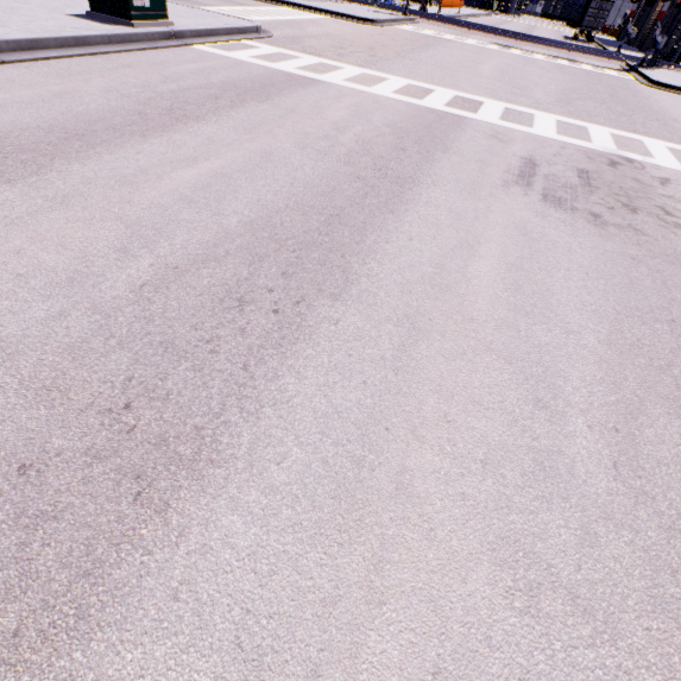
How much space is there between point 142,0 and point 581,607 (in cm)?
1444

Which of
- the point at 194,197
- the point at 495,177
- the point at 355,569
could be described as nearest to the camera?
the point at 355,569

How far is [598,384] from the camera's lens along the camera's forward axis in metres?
2.99

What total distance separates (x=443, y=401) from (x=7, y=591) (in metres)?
2.48

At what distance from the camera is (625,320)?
371cm

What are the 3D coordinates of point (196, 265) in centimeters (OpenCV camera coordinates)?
(-129, -67, 350)

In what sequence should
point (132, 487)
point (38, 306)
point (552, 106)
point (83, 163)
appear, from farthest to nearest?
point (552, 106)
point (83, 163)
point (38, 306)
point (132, 487)

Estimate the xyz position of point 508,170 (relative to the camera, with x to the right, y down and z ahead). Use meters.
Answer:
(2.93, -2.95, 6.65)

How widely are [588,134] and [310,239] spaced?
9.45m

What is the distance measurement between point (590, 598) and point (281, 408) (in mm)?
1963

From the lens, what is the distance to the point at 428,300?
140 inches

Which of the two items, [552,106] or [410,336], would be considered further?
[552,106]

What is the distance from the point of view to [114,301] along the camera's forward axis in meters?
3.03

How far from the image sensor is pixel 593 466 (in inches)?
95.0

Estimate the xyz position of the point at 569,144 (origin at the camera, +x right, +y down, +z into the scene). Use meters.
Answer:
(5.18, -4.40, 8.59)

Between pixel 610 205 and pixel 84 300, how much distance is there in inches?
285

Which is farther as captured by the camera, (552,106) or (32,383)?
(552,106)

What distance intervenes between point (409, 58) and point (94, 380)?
17.2 meters

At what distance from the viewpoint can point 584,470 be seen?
7.82 ft

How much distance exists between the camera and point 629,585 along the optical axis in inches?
74.9

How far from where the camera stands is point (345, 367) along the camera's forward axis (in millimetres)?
2797

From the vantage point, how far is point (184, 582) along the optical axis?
5.62 feet
